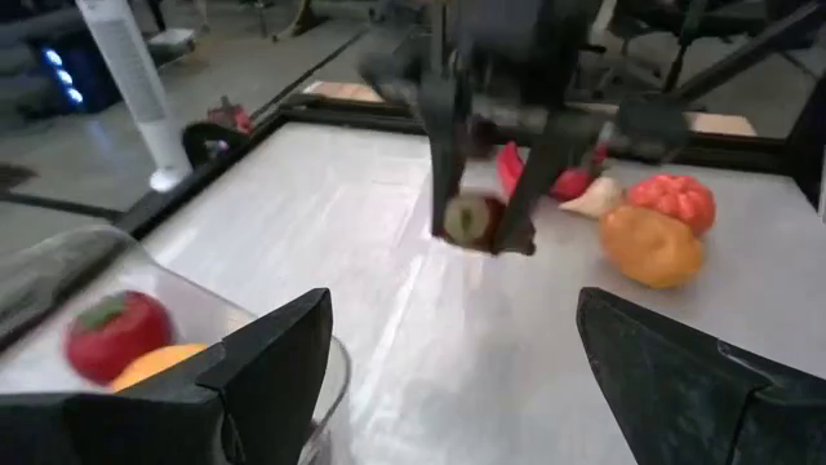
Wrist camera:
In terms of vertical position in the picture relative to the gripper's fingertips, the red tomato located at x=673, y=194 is further up.
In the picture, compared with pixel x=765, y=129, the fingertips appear lower.
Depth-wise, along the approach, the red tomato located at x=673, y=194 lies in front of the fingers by 309mm.
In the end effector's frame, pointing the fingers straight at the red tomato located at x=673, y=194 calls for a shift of 245mm right and 47mm down.
